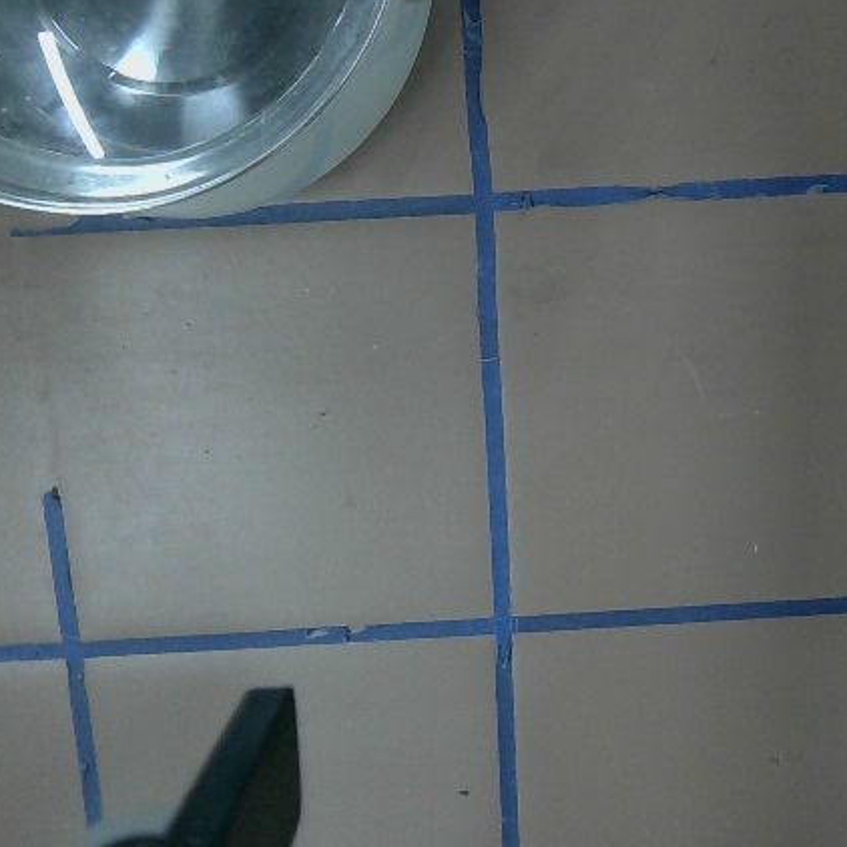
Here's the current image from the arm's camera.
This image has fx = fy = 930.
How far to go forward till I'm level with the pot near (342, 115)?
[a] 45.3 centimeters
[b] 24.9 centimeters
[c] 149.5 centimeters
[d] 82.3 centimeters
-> b
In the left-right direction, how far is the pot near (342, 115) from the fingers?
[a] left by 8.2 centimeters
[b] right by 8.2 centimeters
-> a
